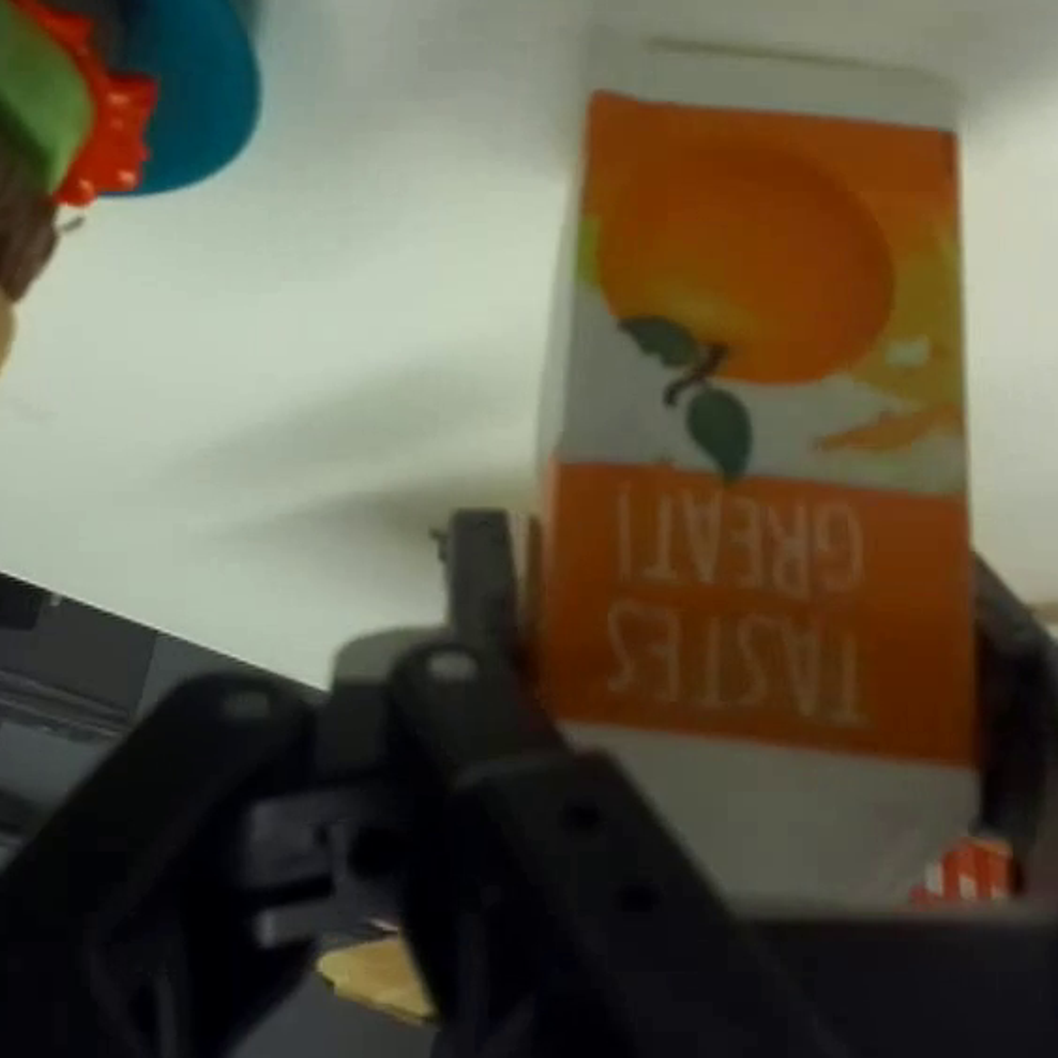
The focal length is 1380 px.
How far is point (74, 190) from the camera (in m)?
0.177
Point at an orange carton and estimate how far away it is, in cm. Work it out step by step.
Position in the image: (756, 507)
Edges: (546, 472), (965, 472)
Apparent span = 965 - 546 = 419 px
Physical span: about 4.3 cm
Depth = focal length * physical span / apparent span = 1380 * 4.3 / 419 = 14.2 cm
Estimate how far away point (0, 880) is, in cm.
9.7
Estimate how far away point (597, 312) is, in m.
0.150
